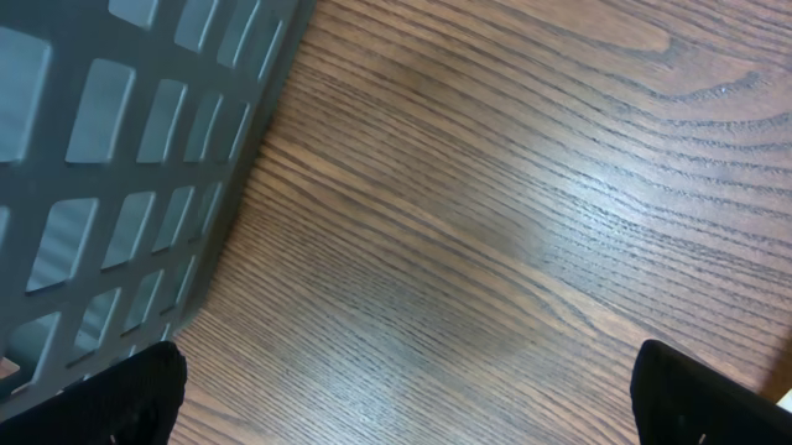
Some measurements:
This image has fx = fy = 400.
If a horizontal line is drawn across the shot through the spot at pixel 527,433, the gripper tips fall above it.
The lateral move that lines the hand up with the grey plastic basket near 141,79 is 0.07 metres left.
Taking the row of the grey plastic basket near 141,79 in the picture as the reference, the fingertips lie below it.
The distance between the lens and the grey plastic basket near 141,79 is 0.11 metres.
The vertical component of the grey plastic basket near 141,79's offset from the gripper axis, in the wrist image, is 0.06 metres up.
